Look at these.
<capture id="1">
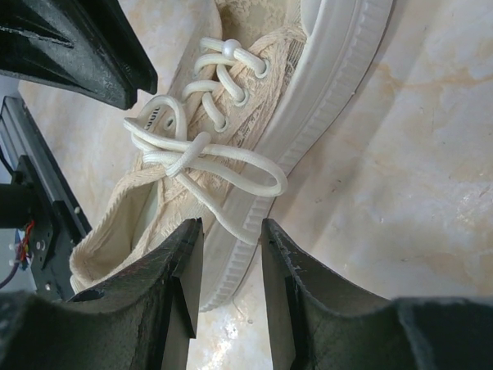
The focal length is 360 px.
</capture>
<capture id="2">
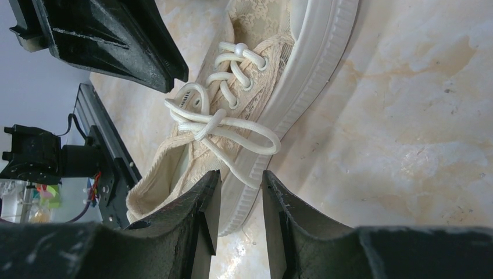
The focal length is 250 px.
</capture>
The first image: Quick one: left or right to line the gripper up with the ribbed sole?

right

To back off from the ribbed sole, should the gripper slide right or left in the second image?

left

